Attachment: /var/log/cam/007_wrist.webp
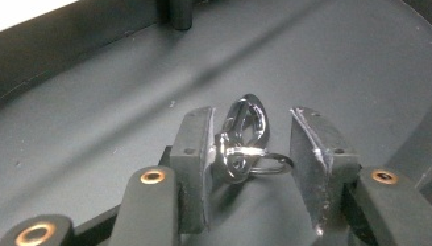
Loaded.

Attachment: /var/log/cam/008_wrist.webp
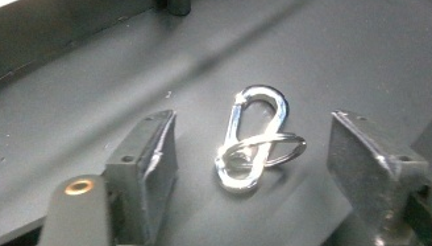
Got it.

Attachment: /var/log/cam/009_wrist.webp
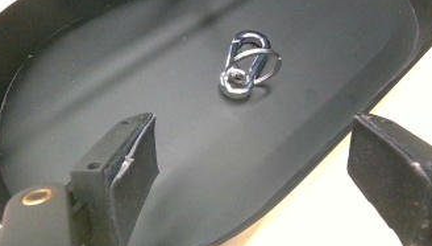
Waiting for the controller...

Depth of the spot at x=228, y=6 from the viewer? 191 mm
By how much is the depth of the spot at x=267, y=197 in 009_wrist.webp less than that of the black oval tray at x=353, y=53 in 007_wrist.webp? 28 mm
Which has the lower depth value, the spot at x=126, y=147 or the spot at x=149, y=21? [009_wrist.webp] the spot at x=126, y=147
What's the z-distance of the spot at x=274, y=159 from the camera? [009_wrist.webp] 148 mm
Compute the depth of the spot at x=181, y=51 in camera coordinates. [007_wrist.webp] 154 mm
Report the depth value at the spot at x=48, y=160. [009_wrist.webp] 136 mm
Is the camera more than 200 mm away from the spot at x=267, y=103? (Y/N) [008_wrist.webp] N
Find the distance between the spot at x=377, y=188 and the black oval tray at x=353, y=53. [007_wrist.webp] 126 mm
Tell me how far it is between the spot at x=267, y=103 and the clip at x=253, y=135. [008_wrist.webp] 18 mm
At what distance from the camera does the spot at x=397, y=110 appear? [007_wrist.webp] 151 mm
